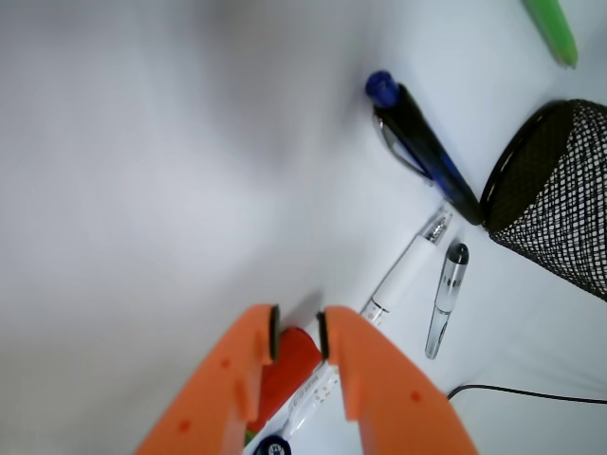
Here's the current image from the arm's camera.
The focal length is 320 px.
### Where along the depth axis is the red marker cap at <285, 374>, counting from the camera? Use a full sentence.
Relative to the camera, the red marker cap at <285, 374> sits at a depth of 114 millimetres.

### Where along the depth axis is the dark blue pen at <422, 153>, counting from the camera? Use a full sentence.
Relative to the camera, the dark blue pen at <422, 153> sits at a depth of 105 millimetres.

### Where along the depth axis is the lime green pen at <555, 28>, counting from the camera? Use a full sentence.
Relative to the camera, the lime green pen at <555, 28> sits at a depth of 125 millimetres.

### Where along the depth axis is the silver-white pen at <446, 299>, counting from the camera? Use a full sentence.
Relative to the camera, the silver-white pen at <446, 299> sits at a depth of 204 millimetres.

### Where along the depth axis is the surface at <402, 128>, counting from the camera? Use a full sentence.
Relative to the camera, the surface at <402, 128> sits at a depth of 93 millimetres.

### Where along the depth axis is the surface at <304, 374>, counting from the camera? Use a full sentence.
Relative to the camera, the surface at <304, 374> sits at a depth of 117 millimetres.

